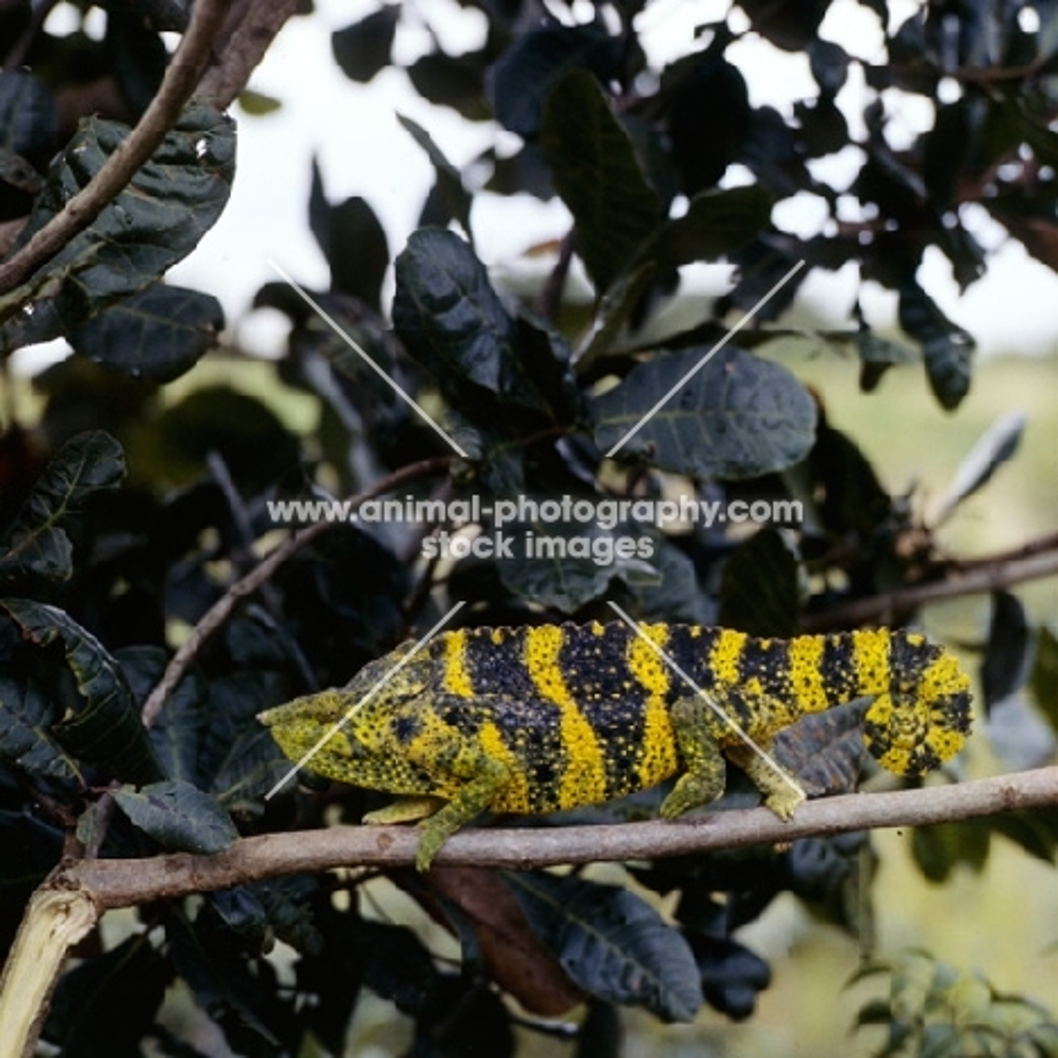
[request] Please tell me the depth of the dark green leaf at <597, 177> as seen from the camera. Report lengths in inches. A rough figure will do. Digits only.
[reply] 27
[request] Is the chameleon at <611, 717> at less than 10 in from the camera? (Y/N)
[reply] N.
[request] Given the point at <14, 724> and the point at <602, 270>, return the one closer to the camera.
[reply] point at <14, 724>
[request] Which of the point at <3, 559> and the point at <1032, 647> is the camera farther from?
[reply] point at <1032, 647>
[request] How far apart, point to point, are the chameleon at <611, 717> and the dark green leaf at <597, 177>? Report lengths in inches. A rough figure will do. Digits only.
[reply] 7
